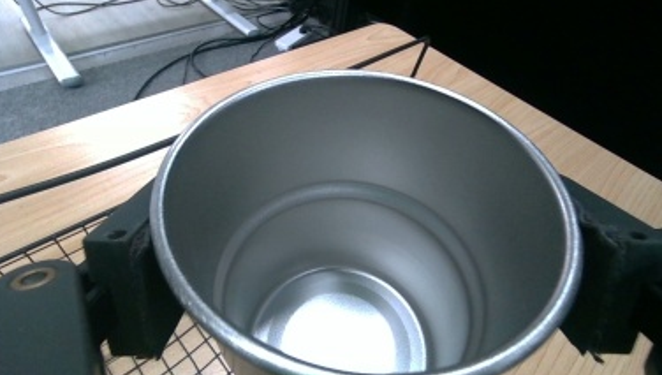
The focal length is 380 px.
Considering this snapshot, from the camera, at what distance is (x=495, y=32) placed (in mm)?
1164

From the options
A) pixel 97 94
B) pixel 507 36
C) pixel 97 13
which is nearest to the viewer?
pixel 507 36

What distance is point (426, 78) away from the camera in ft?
1.594

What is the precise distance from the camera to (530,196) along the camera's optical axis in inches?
3.29

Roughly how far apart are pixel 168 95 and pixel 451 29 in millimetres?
1152

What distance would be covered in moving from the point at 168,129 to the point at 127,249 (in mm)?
330

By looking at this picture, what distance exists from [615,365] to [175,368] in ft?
0.970

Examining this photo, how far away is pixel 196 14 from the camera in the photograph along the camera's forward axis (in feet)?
5.989

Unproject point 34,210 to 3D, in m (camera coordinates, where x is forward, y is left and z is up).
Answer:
(0.288, 0.225, -0.017)

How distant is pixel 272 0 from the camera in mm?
2001

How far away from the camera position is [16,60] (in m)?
1.423

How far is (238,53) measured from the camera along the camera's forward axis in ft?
5.463

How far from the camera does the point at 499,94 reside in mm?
482

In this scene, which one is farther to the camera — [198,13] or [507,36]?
[198,13]

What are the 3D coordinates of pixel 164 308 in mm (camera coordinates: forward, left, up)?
(77, 34, -25)

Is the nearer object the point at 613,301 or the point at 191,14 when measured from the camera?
the point at 613,301

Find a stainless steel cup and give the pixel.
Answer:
(365, 236)

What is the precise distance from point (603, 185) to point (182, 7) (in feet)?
6.457
